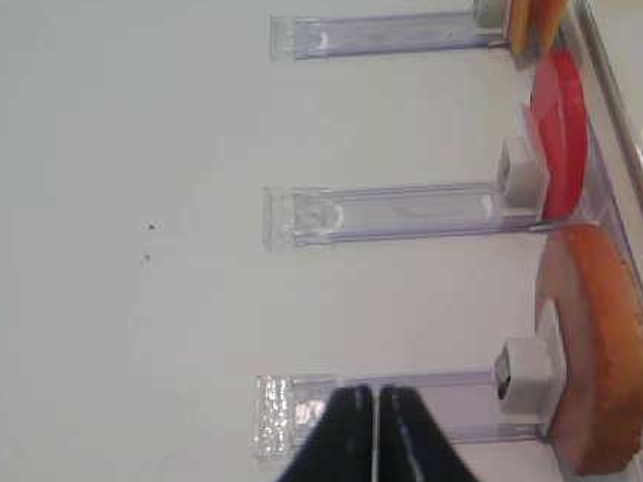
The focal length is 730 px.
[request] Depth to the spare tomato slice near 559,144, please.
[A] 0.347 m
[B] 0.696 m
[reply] A
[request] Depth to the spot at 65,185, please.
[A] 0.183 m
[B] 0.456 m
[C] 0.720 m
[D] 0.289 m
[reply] B
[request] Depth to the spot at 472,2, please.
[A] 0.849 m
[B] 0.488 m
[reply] B
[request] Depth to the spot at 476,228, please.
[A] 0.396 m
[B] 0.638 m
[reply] A
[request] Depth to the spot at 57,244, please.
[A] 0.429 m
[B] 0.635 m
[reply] A
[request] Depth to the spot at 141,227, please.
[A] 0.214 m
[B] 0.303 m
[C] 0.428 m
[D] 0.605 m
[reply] C
